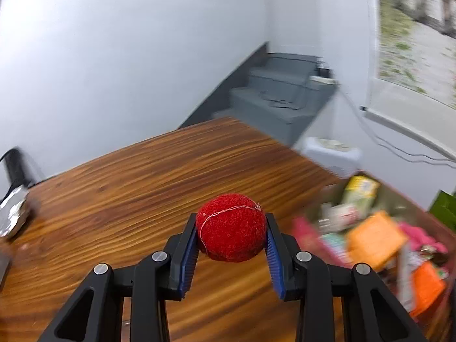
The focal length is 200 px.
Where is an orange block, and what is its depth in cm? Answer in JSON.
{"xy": [378, 238], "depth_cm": 16.6}
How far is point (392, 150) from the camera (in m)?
0.90
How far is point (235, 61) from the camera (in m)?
1.75
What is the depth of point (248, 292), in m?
0.22
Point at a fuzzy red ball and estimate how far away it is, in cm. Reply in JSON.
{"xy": [233, 235], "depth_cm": 9.4}
